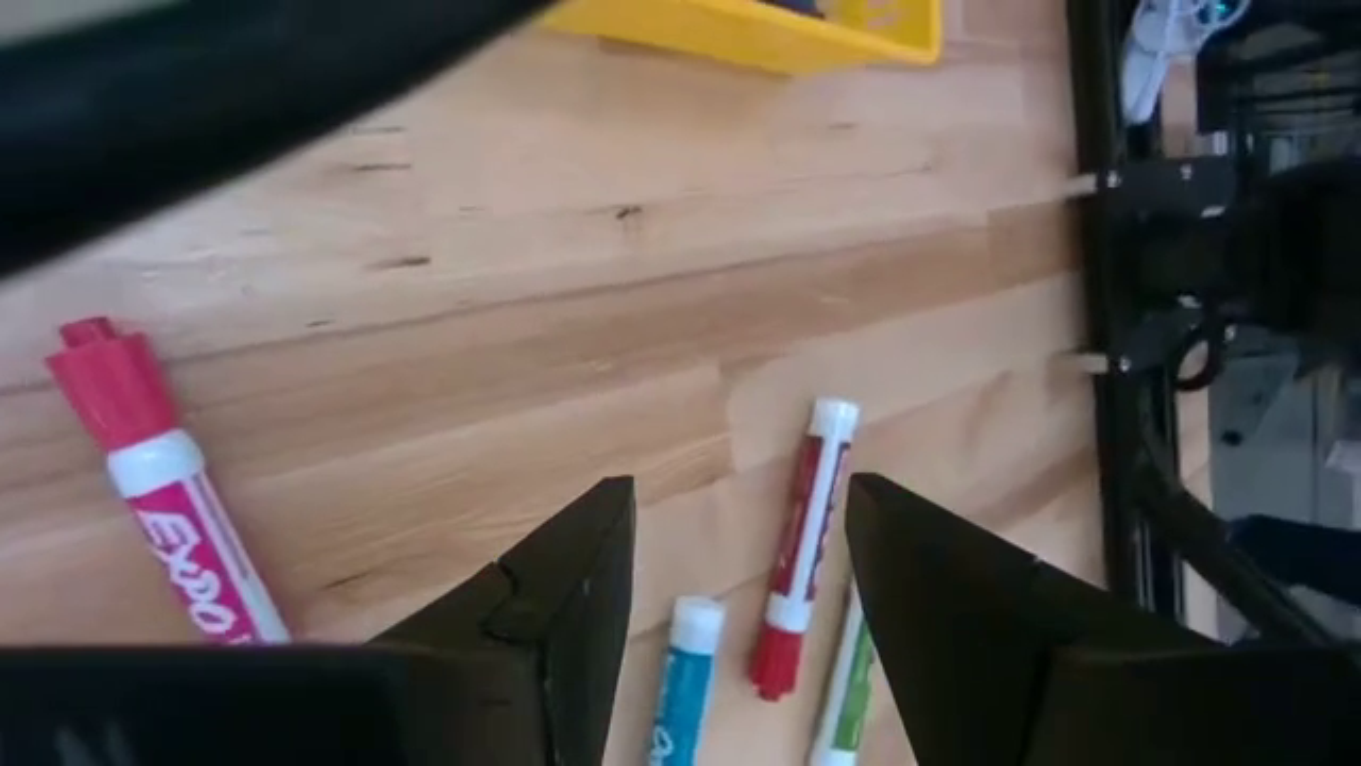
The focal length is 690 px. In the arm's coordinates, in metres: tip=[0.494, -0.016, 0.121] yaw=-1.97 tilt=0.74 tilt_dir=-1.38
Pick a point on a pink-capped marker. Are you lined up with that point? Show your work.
Pink-capped marker: at (107, 371)
Going straight down, the gripper lands at: (472, 464)
Offset right in the picture ≈ -0.087 m
Offset up in the picture ≈ 0.025 m
Picture right, in the arm's axes = (cos(yaw), sin(yaw)) = (cos(-1.97), sin(-1.97)) = (-0.389, -0.921)
Picture up, in the arm's axes = (-sin(yaw), cos(yaw)) = (0.921, -0.389)
Move = offset right × picture right + offset up × picture up = -0.087 × (-0.389, -0.921) + 0.025 × (0.921, -0.389) = (0.057, 0.070) m
Goal = tip + move = (0.494, -0.016) + (0.057, 0.070) = (0.551, 0.054) m
Distance to move = √(0.057² + 0.070²) = 0.090 m
Lined up (within 0.02 m)? 0.090 ≥ 0.02, so no
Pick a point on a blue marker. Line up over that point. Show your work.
Blue marker: at (696, 615)
Going straight down, the gripper lands at: (472, 464)
Offset right in the picture ≈ 0.077 m
Offset up in the picture ≈ -0.057 m
Picture right, in the arm's axes = (cos(yaw), sin(yaw)) = (cos(-1.97), sin(-1.97)) = (-0.389, -0.921)
Picture up, in the arm's axes = (-sin(yaw), cos(yaw)) = (0.921, -0.389)
Move = offset right × picture right + offset up × picture up = 0.077 × (-0.389, -0.921) + (-0.057) × (0.921, -0.389) = (-0.082, -0.049) m
Goal = tip + move = (0.494, -0.016) + (-0.082, -0.049) = (0.412, -0.065) m
Distance to move = √((-0.082)² + (-0.049)²) = 0.096 m
Lined up before moving (within 0.02 m)? 0.096 ≥ 0.02, so no
